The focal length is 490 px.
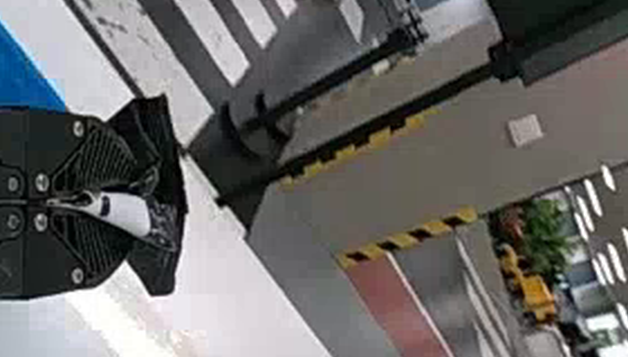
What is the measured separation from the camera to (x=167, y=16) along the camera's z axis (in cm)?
219.2

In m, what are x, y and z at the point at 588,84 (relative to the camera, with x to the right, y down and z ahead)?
(1.168, -0.401, 2.142)

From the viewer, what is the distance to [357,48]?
6.409 metres

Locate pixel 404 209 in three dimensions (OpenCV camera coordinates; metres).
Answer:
(0.467, 0.166, 2.549)

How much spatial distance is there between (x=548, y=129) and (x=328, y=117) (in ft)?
3.662

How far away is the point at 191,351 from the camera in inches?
15.26

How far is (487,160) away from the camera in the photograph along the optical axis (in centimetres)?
236.5

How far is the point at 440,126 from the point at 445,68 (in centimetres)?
35.2

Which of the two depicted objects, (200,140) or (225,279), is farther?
(200,140)

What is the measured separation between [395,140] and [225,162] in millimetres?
827

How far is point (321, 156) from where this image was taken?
1590 mm

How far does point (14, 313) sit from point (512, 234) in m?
10.456

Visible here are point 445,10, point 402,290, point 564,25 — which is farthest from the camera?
point 445,10

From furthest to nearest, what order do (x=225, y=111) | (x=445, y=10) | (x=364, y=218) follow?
(x=445, y=10), (x=364, y=218), (x=225, y=111)

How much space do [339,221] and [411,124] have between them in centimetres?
65.4

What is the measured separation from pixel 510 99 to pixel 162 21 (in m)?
1.579

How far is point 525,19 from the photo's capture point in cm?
141.0

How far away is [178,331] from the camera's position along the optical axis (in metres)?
0.385

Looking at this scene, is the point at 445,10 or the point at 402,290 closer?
the point at 402,290

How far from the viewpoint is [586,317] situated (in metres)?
9.061

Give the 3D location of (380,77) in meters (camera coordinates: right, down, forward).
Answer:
(0.380, -0.587, 2.889)

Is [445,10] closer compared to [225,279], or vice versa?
[225,279]

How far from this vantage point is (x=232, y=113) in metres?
2.336
